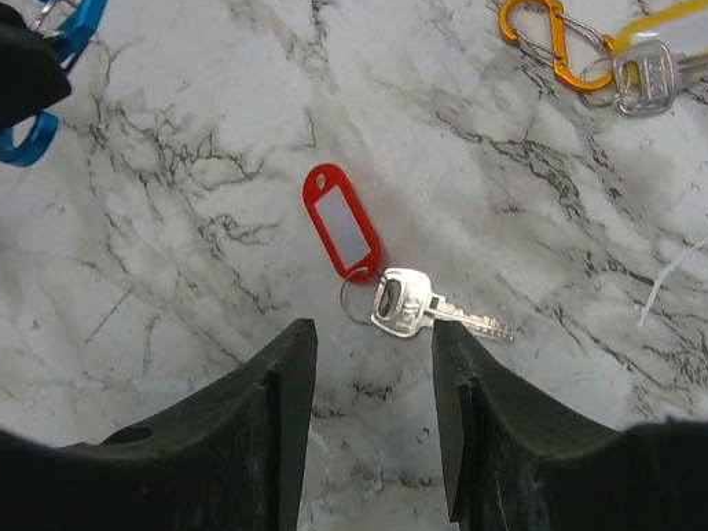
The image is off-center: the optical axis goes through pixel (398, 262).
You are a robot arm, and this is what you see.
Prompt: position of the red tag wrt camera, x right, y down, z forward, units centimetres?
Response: (-1.9, -1.0, 20.5)

